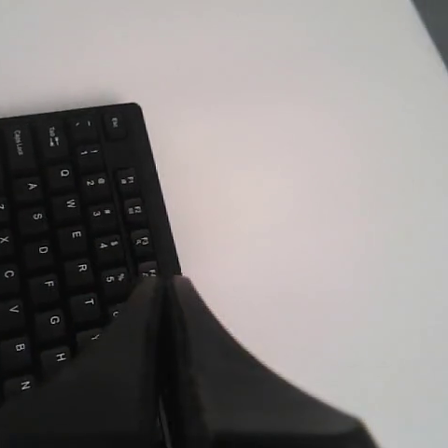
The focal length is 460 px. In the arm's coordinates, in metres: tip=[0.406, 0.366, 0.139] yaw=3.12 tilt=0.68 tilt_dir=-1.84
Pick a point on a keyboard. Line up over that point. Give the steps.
Keyboard: at (35, 223)
Going straight down, the gripper lands at: (104, 340)
Error right in the image ≈ -0.042 m
Error up in the image ≈ 0.061 m
Image right, in the arm's axes = (cos(yaw), sin(yaw)) = (cos(3.12), sin(3.12)) = (-1.000, 0.022)
Image up, in the arm's axes = (-sin(yaw), cos(yaw)) = (-0.022, -1.000)
Move = error right × image right + error up × image up = -0.042 × (-1.000, 0.022) + 0.061 × (-0.022, -1.000) = (0.041, -0.062) m
Target = tip + move = (0.406, 0.366) + (0.041, -0.062) = (0.447, 0.304) m
Length of the move = √(0.041² + (-0.062)²) = 0.074 m
Lined up before the move (within 0.02 m)? 0.074 ≥ 0.02, so no
